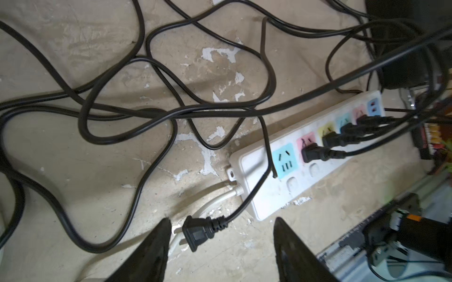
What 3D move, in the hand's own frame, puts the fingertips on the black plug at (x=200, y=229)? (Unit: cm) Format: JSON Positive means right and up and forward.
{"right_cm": -2.3, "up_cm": -4.9, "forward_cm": 3.3}
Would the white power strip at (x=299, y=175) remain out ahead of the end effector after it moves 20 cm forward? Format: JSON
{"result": false}
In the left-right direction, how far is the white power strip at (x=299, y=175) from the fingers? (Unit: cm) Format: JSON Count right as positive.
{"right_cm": 9.8}
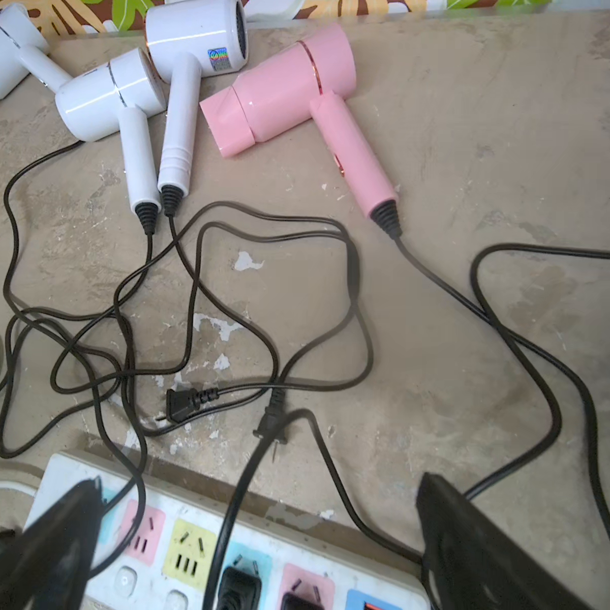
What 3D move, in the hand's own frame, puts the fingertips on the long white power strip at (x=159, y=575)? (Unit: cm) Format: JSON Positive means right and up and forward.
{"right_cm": -7.1, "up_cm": -18.3, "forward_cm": 7.5}
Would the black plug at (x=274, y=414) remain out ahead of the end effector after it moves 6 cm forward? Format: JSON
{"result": true}
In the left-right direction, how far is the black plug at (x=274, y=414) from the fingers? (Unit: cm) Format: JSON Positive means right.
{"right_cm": 1.3}
